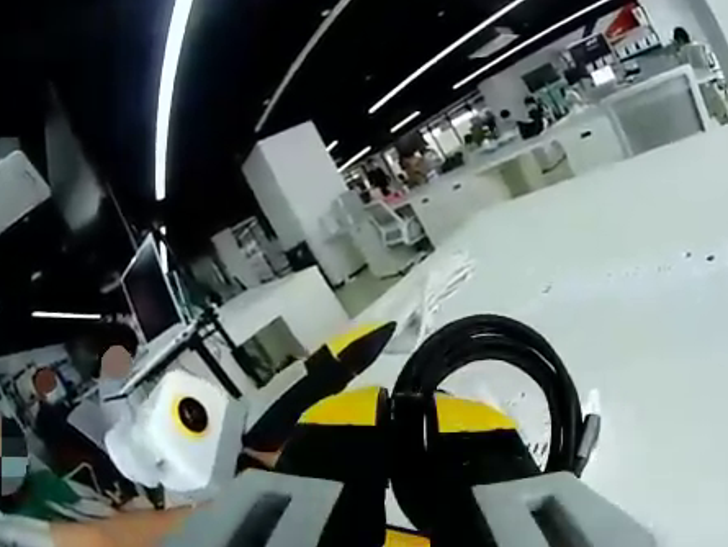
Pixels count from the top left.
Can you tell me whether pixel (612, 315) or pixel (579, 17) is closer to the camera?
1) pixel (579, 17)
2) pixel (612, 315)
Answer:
2
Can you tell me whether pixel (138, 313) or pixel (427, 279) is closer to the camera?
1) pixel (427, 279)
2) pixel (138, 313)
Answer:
1
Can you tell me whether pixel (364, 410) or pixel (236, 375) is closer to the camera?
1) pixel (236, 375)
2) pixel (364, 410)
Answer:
2
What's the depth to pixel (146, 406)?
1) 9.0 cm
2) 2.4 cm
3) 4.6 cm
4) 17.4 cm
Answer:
4
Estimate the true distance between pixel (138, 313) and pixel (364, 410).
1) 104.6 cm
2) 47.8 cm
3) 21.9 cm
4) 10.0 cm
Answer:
1
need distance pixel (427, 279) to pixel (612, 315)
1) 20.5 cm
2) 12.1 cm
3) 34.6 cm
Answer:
3
